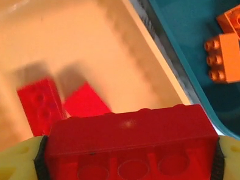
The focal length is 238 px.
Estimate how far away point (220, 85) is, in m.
0.26
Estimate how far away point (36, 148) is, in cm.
8.2
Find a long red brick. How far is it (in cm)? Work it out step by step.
Pixel: (132, 146)
Edge pixels: (46, 165), (216, 144)
Apparent size = sqrt((216 - 46)^2 + (165 - 144)^2) = 171 px
True size ≈ 5.8 cm
Distance from the camera = focal length * true size / apparent size = 238 * 5.8 / 171 = 8.1 cm
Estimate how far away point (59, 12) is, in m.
0.25
